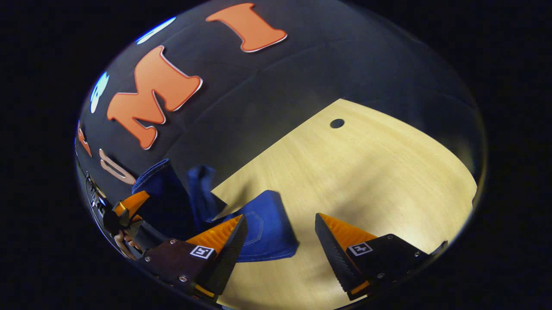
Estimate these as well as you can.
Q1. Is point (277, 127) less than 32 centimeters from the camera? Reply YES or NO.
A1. NO

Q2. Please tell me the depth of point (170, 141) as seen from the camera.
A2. 40 centimeters

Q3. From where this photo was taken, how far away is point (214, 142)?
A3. 49 centimeters

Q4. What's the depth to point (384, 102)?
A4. 45 centimeters

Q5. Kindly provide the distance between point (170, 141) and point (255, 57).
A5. 45 centimeters

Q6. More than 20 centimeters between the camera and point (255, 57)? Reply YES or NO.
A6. YES

